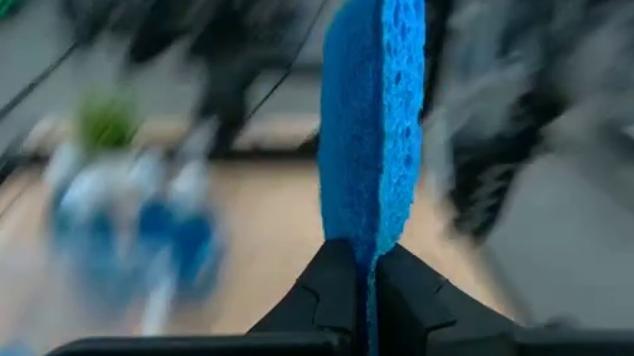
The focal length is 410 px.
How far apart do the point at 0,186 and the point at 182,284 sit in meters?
0.406

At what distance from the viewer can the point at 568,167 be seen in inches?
95.13

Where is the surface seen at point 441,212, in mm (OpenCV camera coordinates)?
(204, 57, 673)

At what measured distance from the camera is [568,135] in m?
2.590

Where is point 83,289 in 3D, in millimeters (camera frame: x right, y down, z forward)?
(-256, 123, 445)

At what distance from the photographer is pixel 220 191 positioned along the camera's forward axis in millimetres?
679

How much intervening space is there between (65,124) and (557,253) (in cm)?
194.2

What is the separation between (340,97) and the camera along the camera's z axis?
9.0 centimetres

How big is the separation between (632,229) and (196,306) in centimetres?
224.1

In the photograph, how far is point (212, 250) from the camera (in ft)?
1.540

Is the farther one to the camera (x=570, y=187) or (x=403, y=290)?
(x=570, y=187)

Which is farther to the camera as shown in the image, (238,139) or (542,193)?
(542,193)

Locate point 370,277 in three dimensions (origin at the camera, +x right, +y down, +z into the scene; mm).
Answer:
(11, 21, 87)

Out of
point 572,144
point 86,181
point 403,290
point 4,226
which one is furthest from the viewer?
point 572,144

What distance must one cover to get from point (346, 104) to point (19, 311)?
0.531 meters

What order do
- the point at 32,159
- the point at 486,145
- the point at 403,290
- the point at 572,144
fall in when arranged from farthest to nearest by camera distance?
the point at 572,144 > the point at 486,145 > the point at 32,159 > the point at 403,290

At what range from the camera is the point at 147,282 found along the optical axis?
43.0 centimetres

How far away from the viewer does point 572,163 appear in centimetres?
244.4

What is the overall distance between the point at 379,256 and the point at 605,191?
2649mm

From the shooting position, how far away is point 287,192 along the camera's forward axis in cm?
69.2

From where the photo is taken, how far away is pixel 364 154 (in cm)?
8.8

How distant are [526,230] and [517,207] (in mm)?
175

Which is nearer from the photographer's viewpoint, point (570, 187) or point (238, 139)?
point (238, 139)
